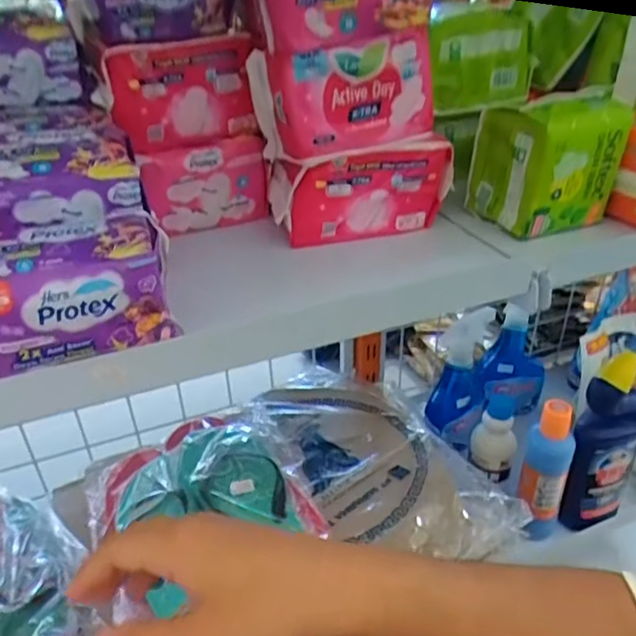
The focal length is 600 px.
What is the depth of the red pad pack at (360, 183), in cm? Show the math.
Opposite edges: (270, 207), (453, 177)
Physical span ≈ 16.6 cm
Span in the image = √((453 - 270)² + (207 - 177)²) = 185 px
Distance from the camera = focal length · physical span / span in the image = 600 · 16.6 / 185 = 53.8 cm
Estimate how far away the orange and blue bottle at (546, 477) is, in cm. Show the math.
Opposite edges: (561, 399), (531, 539)
Physical span ≈ 16.3 cm
Span in the image = √((561 - 531)² + (539 - 399)²) = 143 px
Distance from the camera = focal length · physical span / span in the image = 600 · 16.3 / 143 = 68.4 cm
